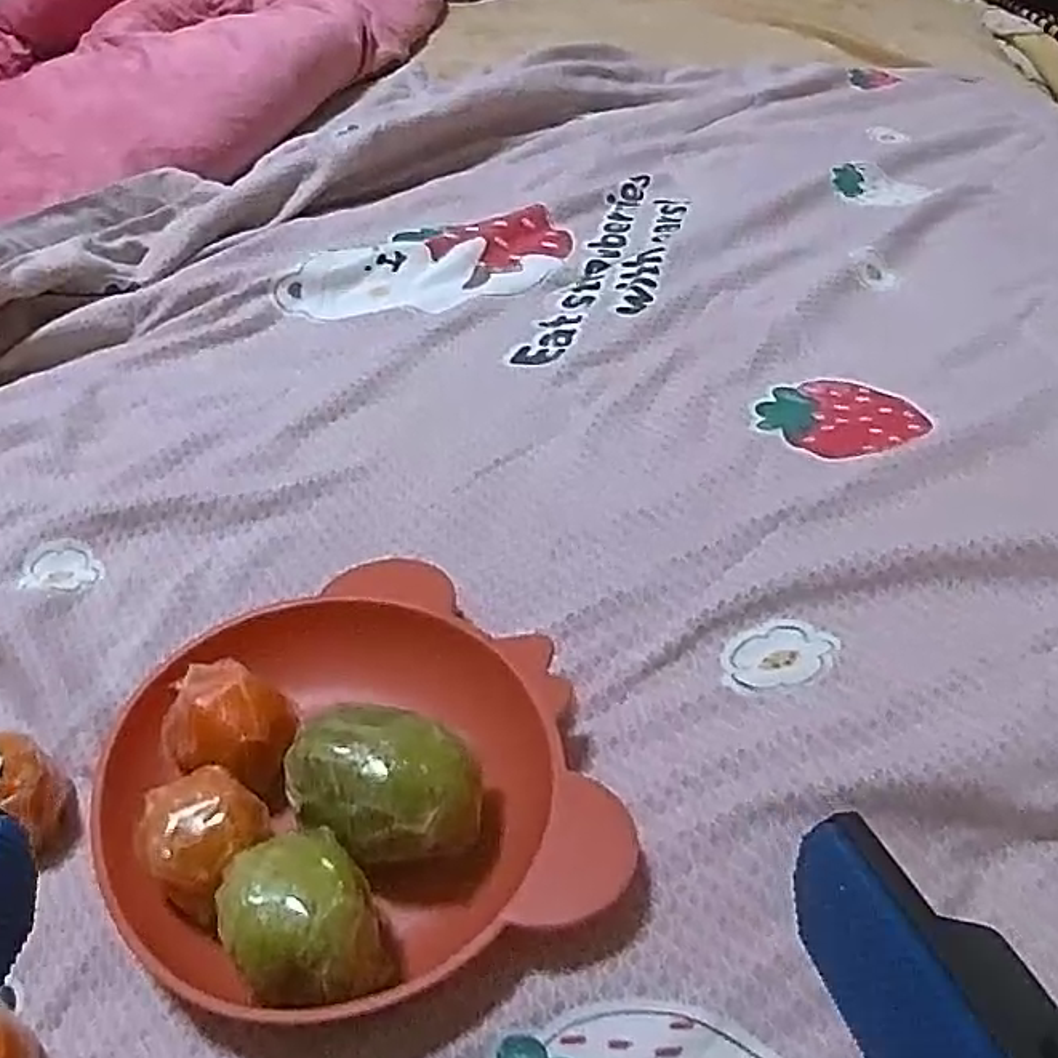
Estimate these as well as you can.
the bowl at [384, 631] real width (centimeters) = 14.4
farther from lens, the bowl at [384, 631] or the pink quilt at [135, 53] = pink quilt
